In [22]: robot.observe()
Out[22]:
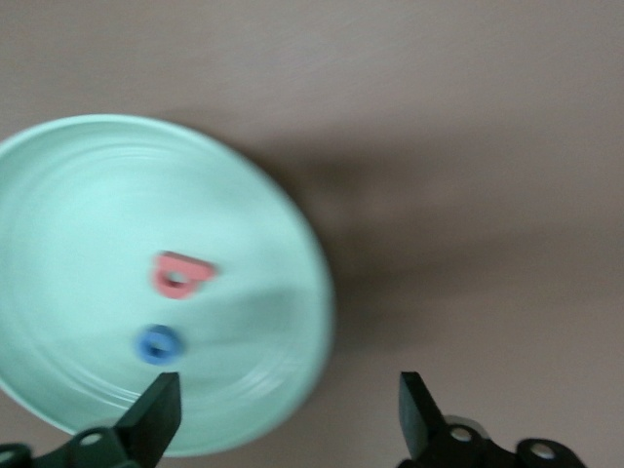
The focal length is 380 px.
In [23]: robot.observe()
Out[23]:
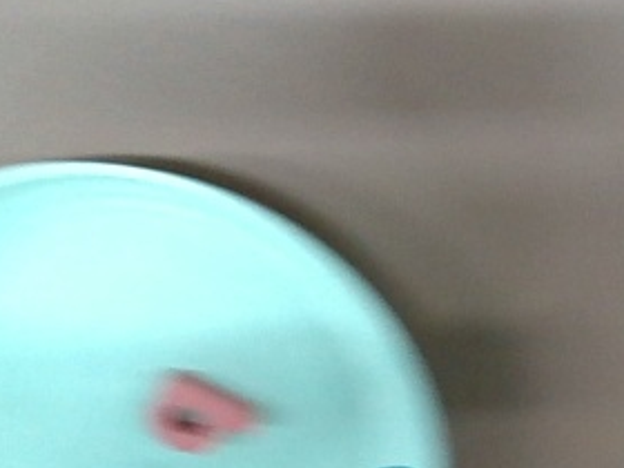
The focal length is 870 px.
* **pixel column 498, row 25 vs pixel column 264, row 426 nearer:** pixel column 498, row 25
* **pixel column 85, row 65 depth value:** 264 millimetres
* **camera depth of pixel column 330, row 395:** 274 millimetres
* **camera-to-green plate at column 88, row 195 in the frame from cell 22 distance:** 192 millimetres
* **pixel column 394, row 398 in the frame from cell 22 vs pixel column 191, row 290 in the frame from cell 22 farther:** pixel column 394, row 398 in the frame from cell 22
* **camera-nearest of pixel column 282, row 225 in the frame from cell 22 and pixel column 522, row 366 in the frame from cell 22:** pixel column 282, row 225 in the frame from cell 22
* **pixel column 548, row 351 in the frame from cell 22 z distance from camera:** 226 millimetres
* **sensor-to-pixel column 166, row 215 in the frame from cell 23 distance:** 260 millimetres
